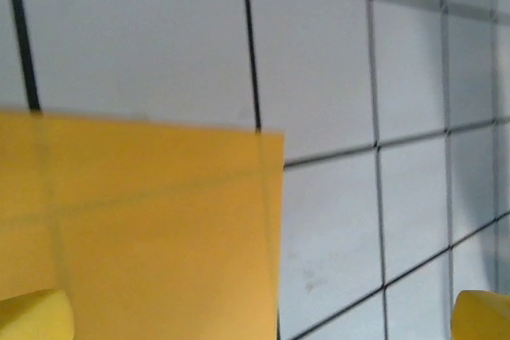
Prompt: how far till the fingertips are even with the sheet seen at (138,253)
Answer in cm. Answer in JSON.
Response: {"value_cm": 6.0}

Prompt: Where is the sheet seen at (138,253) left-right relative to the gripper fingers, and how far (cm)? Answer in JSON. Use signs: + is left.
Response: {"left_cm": 5.0}

